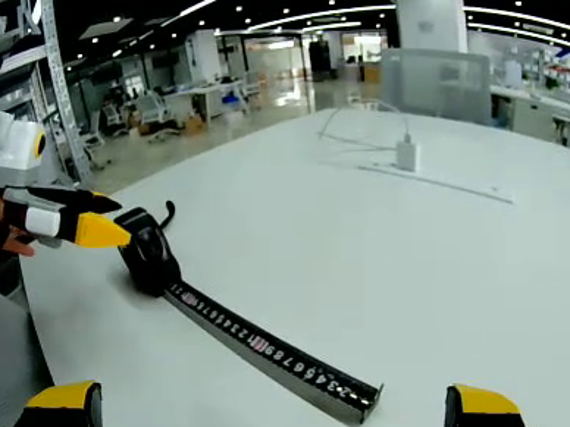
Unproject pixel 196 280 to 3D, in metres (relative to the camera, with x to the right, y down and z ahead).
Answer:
(-0.097, 0.073, 0.325)

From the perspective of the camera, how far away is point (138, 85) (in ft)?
16.15

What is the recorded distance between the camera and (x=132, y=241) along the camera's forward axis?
0.29m

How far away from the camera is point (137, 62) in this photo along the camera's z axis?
15.864 feet

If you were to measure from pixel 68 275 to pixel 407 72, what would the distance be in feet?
4.00

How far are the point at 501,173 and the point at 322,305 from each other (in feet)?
1.60

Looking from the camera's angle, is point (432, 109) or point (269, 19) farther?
point (269, 19)

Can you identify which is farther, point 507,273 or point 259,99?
point 259,99

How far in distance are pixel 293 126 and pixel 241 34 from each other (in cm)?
504.7

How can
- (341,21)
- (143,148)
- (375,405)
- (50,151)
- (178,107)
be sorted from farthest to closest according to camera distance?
1. (341,21)
2. (178,107)
3. (143,148)
4. (50,151)
5. (375,405)

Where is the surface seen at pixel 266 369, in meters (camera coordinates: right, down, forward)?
(-0.013, 0.118, 0.216)

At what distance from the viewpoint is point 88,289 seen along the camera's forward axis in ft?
1.08

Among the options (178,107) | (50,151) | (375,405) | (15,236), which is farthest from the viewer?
(178,107)

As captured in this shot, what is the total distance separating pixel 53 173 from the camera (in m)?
1.02

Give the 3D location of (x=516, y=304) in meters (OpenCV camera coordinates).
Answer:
(0.228, 0.084, 0.234)

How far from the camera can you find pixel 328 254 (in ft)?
1.13

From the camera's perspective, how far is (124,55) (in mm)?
4657

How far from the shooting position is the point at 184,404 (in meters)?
0.19

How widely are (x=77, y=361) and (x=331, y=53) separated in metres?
5.77

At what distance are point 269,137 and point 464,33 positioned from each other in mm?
4854

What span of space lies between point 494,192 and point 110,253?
610 millimetres

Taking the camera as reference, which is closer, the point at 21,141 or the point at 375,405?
the point at 375,405

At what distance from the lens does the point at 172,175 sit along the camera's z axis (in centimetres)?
66.1
